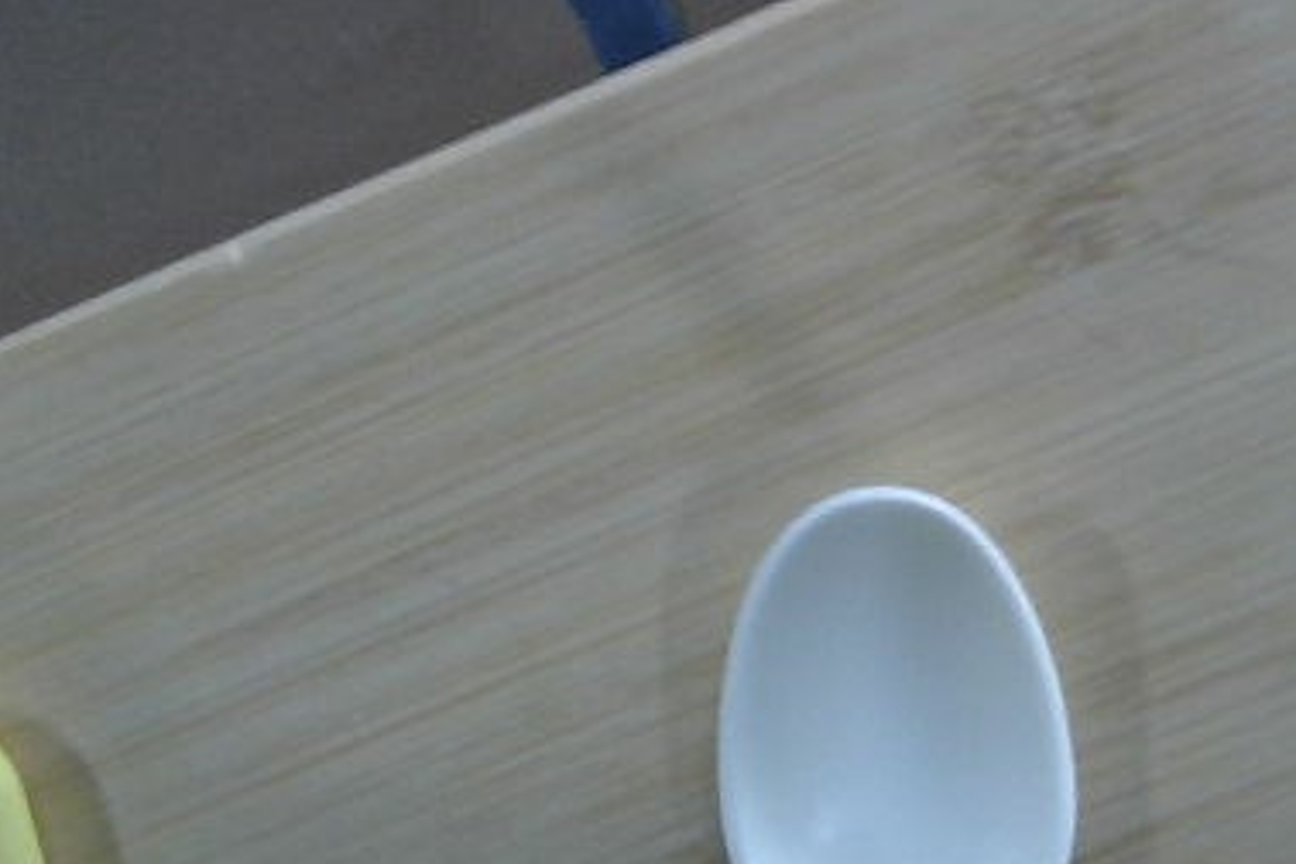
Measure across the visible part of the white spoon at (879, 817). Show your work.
Physical span ≈ 3.4 cm
Edges: (725, 817), (1074, 817)
Span in the image = 1074 - 725 = 349 px
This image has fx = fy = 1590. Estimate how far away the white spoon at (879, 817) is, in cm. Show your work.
Distance = focal length × physical span / span in the image = 1590 × 3.4 / 349 = 15.5 cm
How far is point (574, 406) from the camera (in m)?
0.158
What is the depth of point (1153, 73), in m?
0.153
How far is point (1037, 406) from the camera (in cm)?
15.7
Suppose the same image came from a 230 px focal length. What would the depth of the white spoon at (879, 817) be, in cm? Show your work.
Distance = focal length × physical span / span in the image = 230 × 3.4 / 349 = 2.2 cm
